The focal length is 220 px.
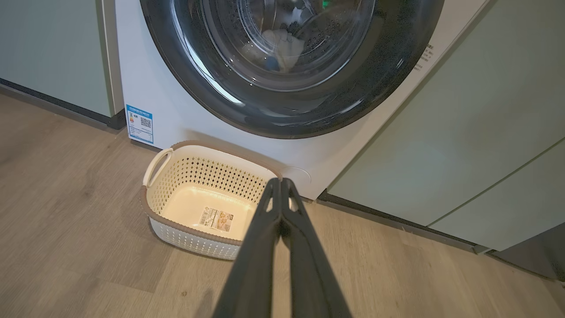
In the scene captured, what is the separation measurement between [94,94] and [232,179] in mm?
407

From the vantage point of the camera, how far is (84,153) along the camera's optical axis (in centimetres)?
57.8

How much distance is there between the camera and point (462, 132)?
0.480 metres

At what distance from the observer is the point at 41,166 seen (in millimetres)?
512

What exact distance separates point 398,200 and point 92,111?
94.0 centimetres

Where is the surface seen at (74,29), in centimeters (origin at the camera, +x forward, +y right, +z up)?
(42.1, -42.8, 25.6)

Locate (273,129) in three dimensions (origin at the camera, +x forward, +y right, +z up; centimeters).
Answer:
(47.7, -1.9, 5.2)

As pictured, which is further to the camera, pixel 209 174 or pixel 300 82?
pixel 209 174

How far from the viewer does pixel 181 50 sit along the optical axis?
1.325 ft

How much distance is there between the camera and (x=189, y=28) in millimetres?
387

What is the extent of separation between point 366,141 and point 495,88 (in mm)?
263

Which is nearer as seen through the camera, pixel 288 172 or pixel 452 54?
pixel 452 54

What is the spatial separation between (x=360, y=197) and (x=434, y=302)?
0.393 m

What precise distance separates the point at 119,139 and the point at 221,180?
1.148 feet

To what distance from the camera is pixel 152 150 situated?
0.658 metres

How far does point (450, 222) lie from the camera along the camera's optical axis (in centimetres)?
72.6

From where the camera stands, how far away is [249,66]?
0.452 meters

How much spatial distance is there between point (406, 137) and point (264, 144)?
1.129 ft

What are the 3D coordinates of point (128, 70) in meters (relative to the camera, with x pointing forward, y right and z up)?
(0.469, -0.341, 0.185)

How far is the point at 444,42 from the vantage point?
362mm

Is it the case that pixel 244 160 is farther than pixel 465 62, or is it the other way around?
pixel 244 160
